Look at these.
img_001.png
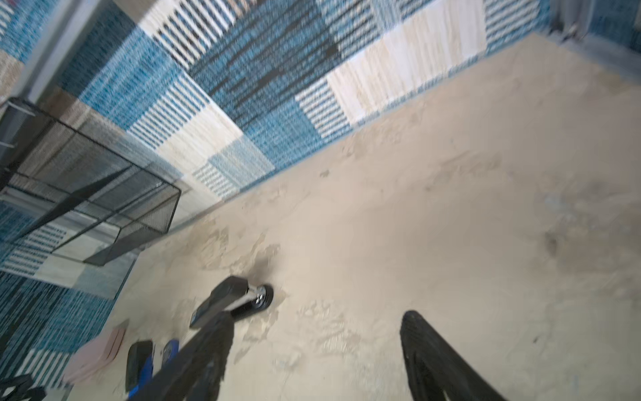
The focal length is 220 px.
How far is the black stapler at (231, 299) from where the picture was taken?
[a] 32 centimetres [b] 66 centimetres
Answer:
[a] 32 centimetres
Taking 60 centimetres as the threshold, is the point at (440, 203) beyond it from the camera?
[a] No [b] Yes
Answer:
[a] No
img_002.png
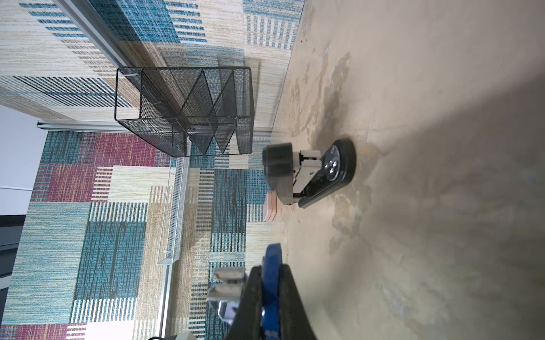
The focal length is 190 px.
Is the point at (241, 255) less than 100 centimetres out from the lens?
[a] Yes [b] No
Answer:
[a] Yes
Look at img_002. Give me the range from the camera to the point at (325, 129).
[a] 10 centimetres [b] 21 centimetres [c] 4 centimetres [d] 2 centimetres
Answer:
[b] 21 centimetres
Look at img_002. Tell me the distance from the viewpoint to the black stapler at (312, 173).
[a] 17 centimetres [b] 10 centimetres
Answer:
[a] 17 centimetres
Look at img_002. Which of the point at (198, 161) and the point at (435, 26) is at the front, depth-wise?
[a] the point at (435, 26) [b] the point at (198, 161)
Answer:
[a] the point at (435, 26)
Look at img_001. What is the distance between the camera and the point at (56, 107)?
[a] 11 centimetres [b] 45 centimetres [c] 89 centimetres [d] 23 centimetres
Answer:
[b] 45 centimetres
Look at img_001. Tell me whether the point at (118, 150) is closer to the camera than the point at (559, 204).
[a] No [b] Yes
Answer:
[a] No
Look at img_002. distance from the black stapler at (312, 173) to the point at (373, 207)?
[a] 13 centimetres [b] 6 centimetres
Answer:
[b] 6 centimetres
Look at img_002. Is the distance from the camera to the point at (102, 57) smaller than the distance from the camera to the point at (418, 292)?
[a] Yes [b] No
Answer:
[b] No
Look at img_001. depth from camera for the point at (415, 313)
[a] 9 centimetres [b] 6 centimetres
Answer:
[a] 9 centimetres
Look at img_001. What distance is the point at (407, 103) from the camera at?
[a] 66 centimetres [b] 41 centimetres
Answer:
[b] 41 centimetres
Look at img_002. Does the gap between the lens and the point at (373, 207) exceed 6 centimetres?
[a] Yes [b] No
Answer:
[a] Yes
